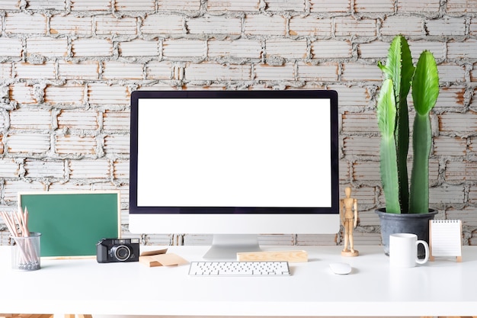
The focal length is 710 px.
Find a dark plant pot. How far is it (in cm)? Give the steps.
Pixel: (404, 226)
Endpoints: (381, 226), (428, 227)
Apparent size = sqrt((428 - 381)**2 + (227 - 226)**2) = 47 px
Physical size ~ 14.3 cm
Depth = focal length * physical size / apparent size = 710 * 14.3 / 47 = 216.0 cm
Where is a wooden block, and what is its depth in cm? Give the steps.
Pixel: (273, 256)
Endpoints: (237, 256), (307, 255)
Apparent size = sqrt((307 - 237)**2 + (256 - 255)**2) = 70 px
Physical size ~ 20.9 cm
Depth = focal length * physical size / apparent size = 710 * 20.9 / 70 = 212.0 cm
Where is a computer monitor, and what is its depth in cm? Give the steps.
Pixel: (234, 165)
Endpoints: (130, 166), (337, 163)
Apparent size = sqrt((337 - 130)**2 + (166 - 163)**2) = 207 px
Physical size ~ 63.7 cm
Depth = focal length * physical size / apparent size = 710 * 63.7 / 207 = 218.5 cm
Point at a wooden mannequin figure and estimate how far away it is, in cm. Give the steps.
Pixel: (348, 222)
Endpoints: (348, 187), (349, 255)
Apparent size = sqrt((349 - 348)**2 + (255 - 187)**2) = 68 px
Physical size ~ 21.5 cm
Depth = focal length * physical size / apparent size = 710 * 21.5 / 68 = 224.5 cm
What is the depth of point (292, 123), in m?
2.179
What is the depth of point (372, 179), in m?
2.454
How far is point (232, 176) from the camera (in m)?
2.179
